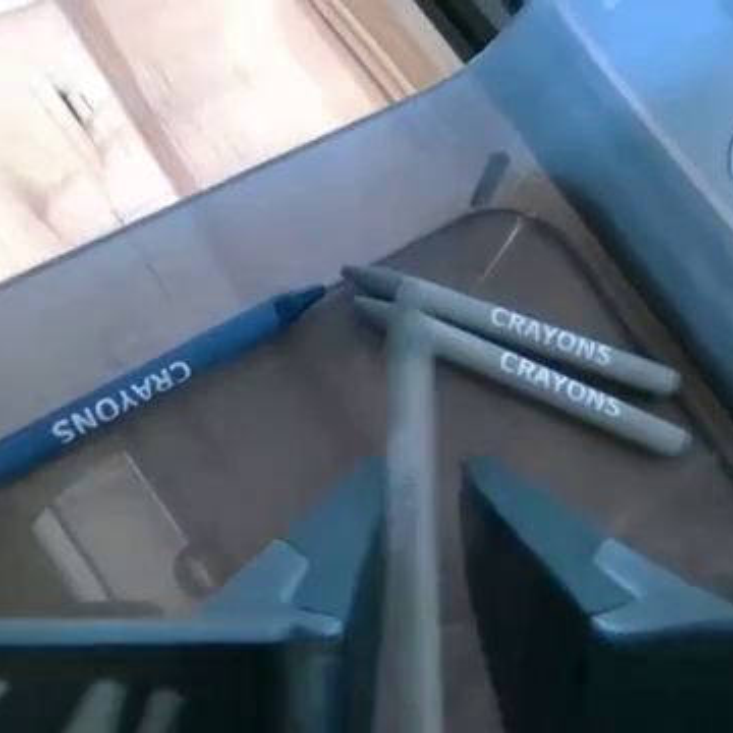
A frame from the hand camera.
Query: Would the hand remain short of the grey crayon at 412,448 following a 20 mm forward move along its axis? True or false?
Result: True
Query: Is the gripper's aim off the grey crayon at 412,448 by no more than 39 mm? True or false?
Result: True
